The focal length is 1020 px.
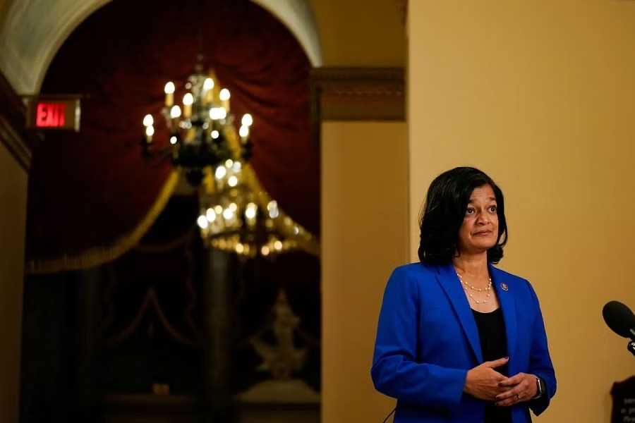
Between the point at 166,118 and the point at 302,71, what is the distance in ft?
5.63

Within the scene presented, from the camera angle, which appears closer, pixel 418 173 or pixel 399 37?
pixel 418 173

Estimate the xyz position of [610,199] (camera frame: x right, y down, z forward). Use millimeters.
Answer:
(1468, -62, 5129)

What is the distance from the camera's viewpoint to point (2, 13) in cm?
880

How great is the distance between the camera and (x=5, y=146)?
29.7ft

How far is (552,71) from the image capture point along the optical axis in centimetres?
522

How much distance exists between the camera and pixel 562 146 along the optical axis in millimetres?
5152

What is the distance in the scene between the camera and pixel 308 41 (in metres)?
10.4

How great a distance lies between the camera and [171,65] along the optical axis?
11.2 meters

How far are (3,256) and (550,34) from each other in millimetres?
5555

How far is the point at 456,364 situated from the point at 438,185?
565mm

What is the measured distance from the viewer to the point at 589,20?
5.29m

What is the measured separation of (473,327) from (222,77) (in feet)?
28.2

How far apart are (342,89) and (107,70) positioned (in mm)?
3315

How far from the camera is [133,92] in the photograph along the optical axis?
1094cm

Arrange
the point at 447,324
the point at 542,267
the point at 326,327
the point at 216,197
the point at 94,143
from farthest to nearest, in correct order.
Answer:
the point at 216,197 → the point at 94,143 → the point at 326,327 → the point at 542,267 → the point at 447,324

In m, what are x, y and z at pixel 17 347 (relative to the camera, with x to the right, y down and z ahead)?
(-2.77, 1.25, 9.45)

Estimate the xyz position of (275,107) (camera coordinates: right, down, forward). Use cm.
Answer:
(-45, -113, 1109)

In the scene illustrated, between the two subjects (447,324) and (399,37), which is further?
(399,37)

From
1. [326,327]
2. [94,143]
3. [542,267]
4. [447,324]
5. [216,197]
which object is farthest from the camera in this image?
[216,197]

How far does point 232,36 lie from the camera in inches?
457

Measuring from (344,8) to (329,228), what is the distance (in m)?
1.93

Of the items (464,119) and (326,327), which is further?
(326,327)
